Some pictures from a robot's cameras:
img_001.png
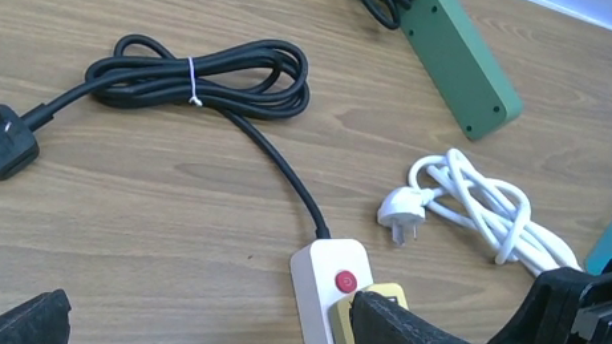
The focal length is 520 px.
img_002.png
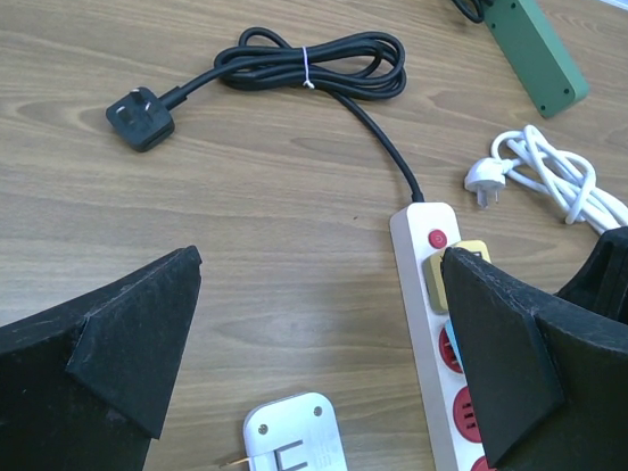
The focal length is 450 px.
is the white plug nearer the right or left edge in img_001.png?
Right
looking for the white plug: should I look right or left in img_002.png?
Right
